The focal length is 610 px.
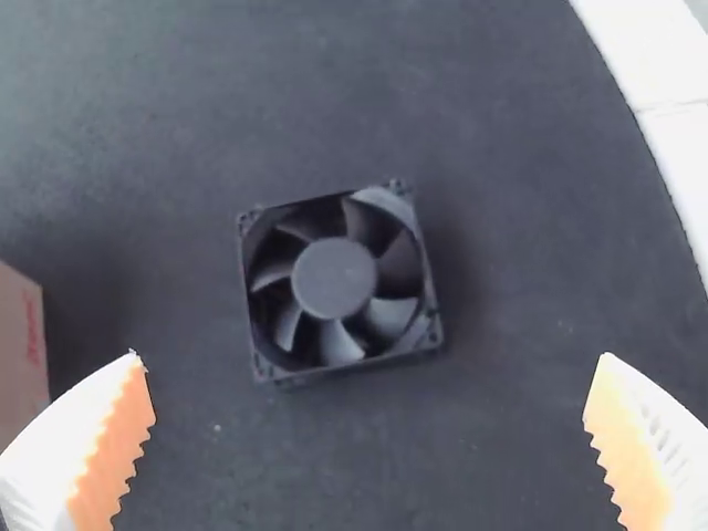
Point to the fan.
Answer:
[337, 281]

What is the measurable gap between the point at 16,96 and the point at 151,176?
0.183 meters

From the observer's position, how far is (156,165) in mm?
369

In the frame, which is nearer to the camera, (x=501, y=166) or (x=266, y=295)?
(x=266, y=295)

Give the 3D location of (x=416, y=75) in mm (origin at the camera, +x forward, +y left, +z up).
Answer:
(377, -35, 132)

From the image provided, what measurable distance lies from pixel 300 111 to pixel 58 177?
0.179 m

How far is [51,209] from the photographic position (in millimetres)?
367

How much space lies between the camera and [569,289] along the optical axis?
322 millimetres

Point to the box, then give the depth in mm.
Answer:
[17, 343], 299 mm

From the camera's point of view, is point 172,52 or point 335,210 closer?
point 335,210

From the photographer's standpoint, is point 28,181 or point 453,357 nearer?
point 453,357

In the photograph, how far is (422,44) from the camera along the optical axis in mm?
385

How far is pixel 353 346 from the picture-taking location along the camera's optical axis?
0.963ft

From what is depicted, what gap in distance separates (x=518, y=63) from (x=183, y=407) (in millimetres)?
302

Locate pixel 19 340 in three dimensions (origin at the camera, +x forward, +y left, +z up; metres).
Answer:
(0.302, 0.201, -0.036)

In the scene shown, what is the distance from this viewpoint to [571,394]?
304mm

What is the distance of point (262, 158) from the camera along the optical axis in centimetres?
36.4

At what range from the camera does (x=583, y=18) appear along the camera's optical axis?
0.388m

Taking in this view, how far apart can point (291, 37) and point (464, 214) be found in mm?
180
